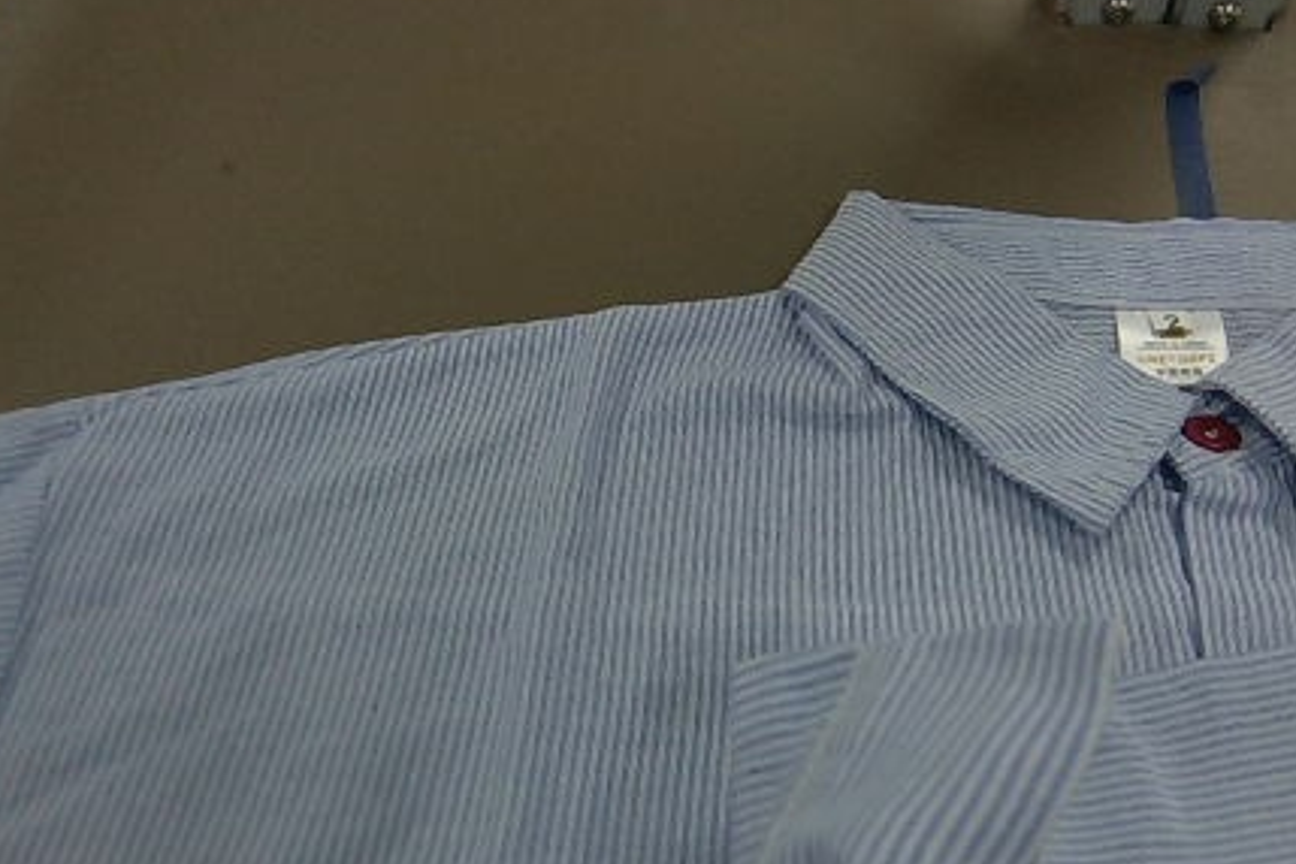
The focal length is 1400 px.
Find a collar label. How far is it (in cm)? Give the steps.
Position in the image: (1170, 345)
Edges: (1119, 347), (1225, 347)
Size in the image = 1225 - 1119 = 106 px
Real size ≈ 2.6 cm
Depth = focal length × real size / size in the image = 1400 × 2.6 / 106 = 34.3 cm
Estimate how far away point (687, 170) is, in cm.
40.0
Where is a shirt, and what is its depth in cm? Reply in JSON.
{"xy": [231, 750], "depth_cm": 27.2}
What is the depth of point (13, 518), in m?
0.311
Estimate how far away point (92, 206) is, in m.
0.388
